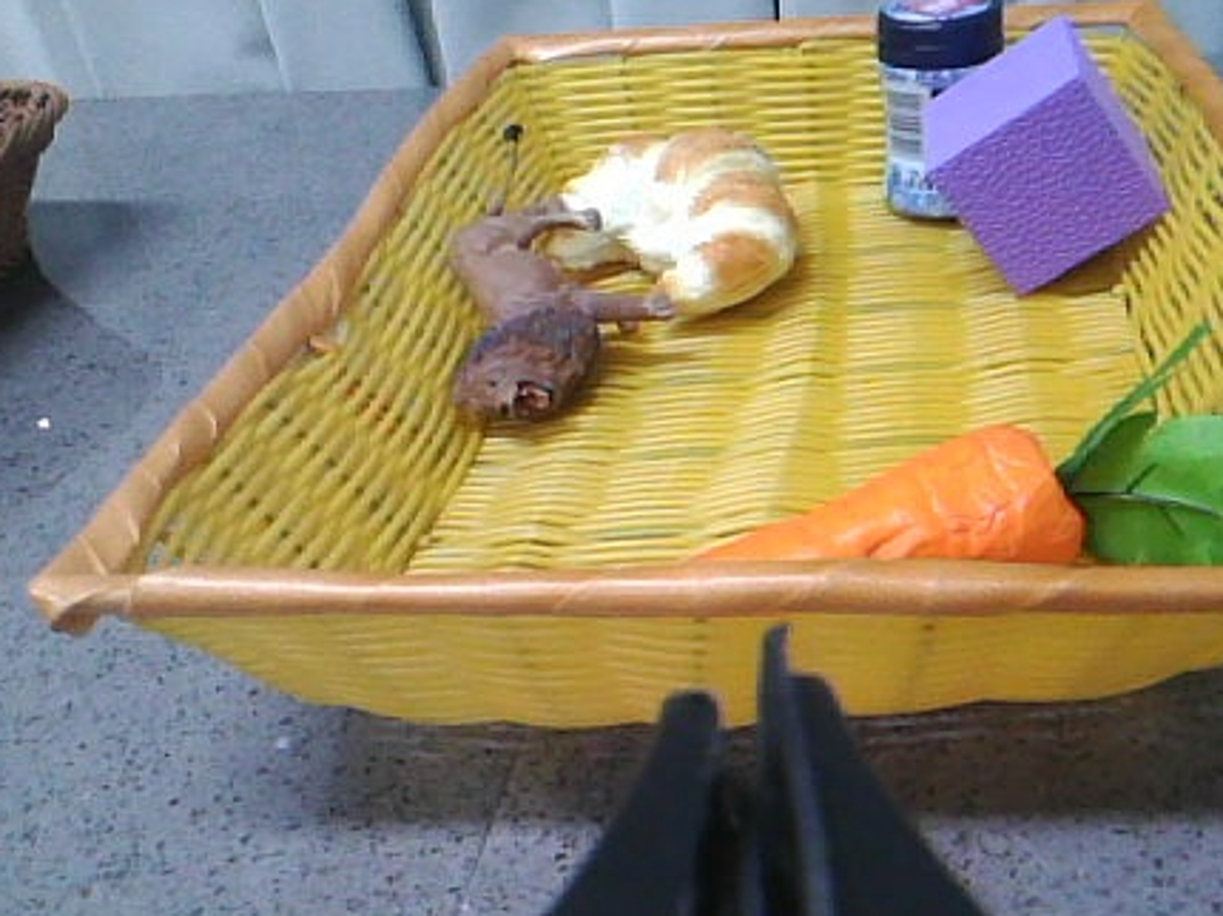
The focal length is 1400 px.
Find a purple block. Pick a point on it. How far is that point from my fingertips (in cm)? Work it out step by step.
Where the fingertips would meet: pixel (760, 795), depth ~ 11.7 cm
Purple block: pixel (1033, 146), depth ~ 46.0 cm
Forward = object depth - fingertip depth = 46.0 - 11.7 = 34.3 cm
Right of the fingertips ~ 9.8 cm
Down from the fingertips ~ -11.9 cm
Distance = sqrt(forward**2 + right**2 + down**2) = sqrt(34.3**2 + 9.8**2 + (-11.9)**2) = 37.6 cm
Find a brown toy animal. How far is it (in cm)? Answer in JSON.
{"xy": [536, 357], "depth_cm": 44.0}
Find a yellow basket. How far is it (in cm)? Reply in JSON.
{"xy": [408, 601], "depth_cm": 27.3}
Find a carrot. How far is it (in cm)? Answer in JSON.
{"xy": [982, 493], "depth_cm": 32.6}
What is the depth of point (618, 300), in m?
0.468
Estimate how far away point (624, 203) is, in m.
0.515
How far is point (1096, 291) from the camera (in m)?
0.490
